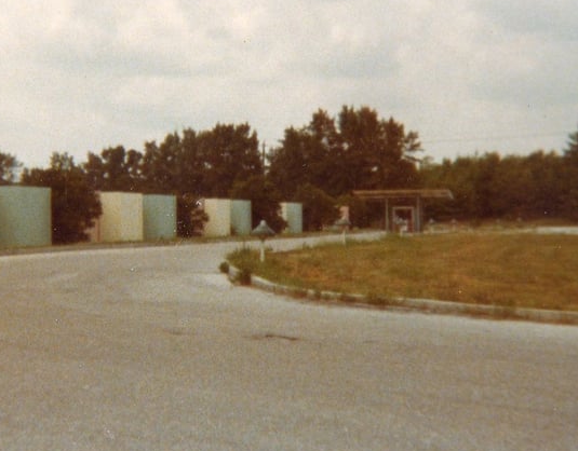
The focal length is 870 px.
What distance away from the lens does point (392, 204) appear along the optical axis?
5241cm

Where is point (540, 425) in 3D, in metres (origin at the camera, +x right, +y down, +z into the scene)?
(1.58, 1.26, 5.57)

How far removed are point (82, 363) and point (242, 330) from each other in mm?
2596

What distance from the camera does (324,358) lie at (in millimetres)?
8021

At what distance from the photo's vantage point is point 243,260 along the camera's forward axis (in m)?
21.5

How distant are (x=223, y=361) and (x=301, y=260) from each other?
628 inches

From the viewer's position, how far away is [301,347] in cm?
868

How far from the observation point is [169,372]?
720cm

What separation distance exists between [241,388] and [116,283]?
35.0 feet

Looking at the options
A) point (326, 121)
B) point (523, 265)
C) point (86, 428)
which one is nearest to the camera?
point (86, 428)

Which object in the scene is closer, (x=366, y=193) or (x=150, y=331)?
(x=150, y=331)

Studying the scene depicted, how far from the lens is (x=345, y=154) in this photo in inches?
2744

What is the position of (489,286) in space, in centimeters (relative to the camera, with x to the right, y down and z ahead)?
(356, 108, 1558)

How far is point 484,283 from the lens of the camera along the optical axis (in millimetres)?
16200

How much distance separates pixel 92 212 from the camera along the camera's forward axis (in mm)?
38831

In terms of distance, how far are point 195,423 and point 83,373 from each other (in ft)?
6.41

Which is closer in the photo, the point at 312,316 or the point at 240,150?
the point at 312,316

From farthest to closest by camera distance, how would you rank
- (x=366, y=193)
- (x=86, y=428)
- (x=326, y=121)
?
(x=326, y=121) → (x=366, y=193) → (x=86, y=428)

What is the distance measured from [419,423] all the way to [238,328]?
15.6 ft

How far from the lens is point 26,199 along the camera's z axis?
35349 millimetres

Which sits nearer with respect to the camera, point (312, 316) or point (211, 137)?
point (312, 316)

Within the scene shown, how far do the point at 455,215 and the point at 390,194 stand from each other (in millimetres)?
7968

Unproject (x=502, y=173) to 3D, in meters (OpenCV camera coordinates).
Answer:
(5.50, -1.35, 22.53)
